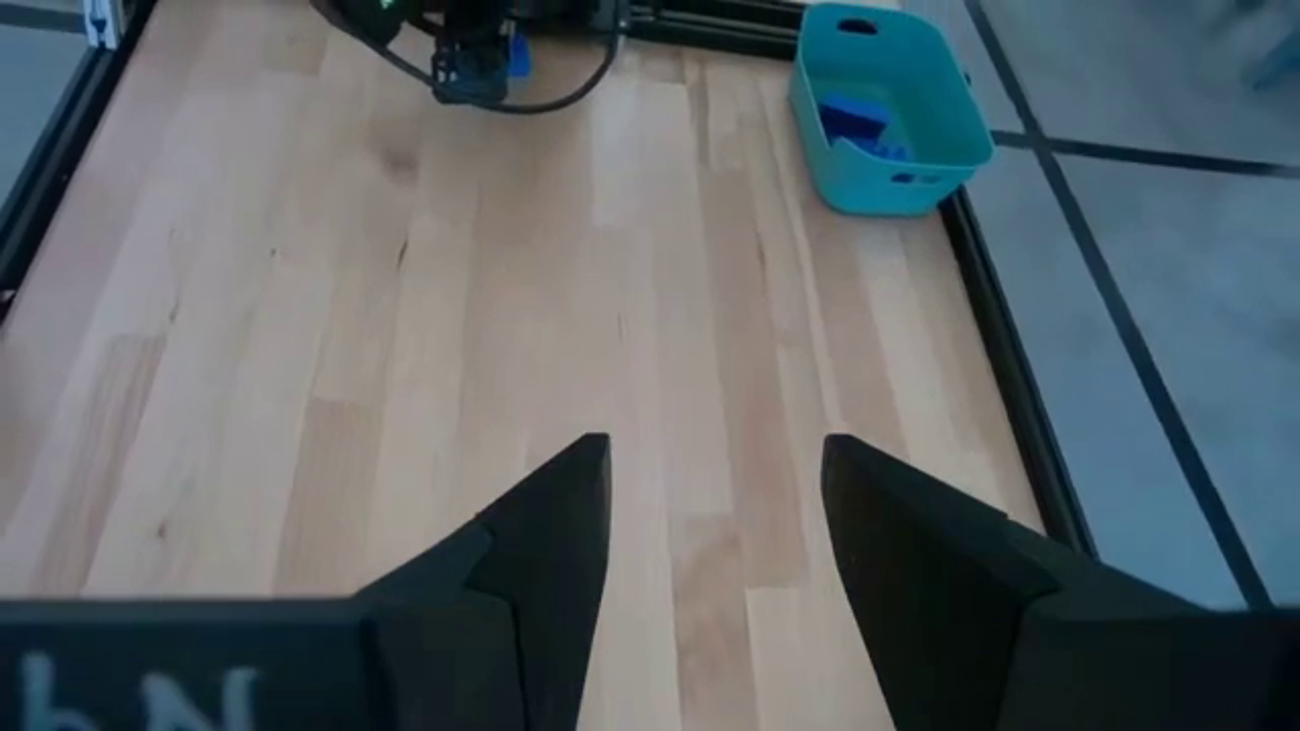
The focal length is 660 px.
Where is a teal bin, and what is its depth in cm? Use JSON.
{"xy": [874, 59], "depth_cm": 67.3}
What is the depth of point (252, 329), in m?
0.448
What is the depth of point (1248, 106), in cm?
247.1
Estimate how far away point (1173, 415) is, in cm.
166.4
